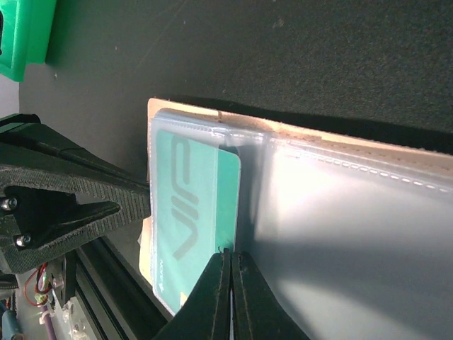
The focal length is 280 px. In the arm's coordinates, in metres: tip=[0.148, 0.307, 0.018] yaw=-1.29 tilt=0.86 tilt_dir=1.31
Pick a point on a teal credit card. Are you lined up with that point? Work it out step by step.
Teal credit card: at (195, 177)
Spot straight below the gripper: (238, 264)
Offset right in the picture ≈ -0.023 m
Offset up in the picture ≈ 0.029 m
Picture right, in the arm's axes = (cos(yaw), sin(yaw)) = (cos(-1.29), sin(-1.29)) = (0.277, -0.961)
Picture up, in the arm's axes = (-sin(yaw), cos(yaw)) = (0.961, 0.277)
Move = offset right × picture right + offset up × picture up = -0.023 × (0.277, -0.961) + 0.029 × (0.961, 0.277) = (0.021, 0.030) m
New position = tip + move = (0.148, 0.307) + (0.021, 0.030) = (0.169, 0.337) m
Length of the move = √(0.021² + 0.030²) = 0.037 m
Lined up (within 0.02 m)? 0.037 ≥ 0.02, so no
